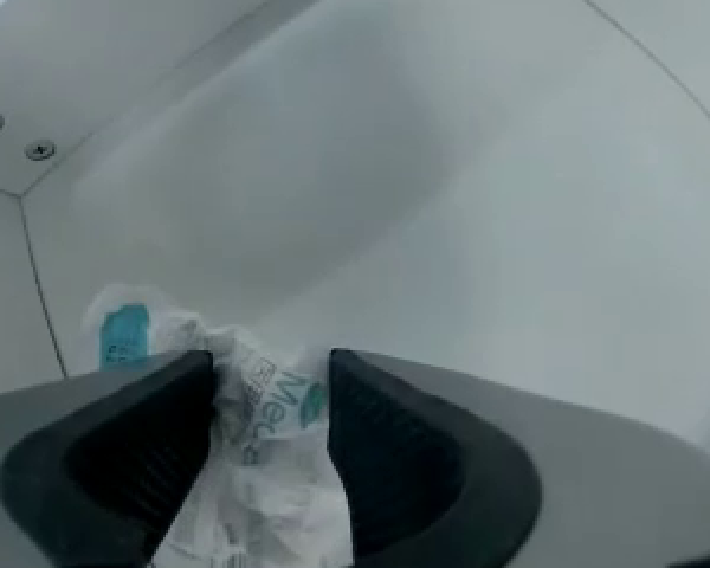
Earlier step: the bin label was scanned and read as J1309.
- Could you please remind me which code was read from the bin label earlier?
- The bin label was read as J1309.
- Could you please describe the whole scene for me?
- Two dark gripper fingers with grey sides reach in from the bottom of the picture, with a crumpled white wrapper bearing teal and grey print between them. Around them are plain, pale surfaces with thin seams, and a soft shadow falls across the middle.
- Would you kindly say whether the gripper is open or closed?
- It is open
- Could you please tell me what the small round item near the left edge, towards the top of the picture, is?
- A screw head
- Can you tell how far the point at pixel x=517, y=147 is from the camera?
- The camera is 9.3 inches from the point at pixel x=517, y=147.
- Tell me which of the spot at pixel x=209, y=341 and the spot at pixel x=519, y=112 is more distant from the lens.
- The spot at pixel x=519, y=112, it's more distant.
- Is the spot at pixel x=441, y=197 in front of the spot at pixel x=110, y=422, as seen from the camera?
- no
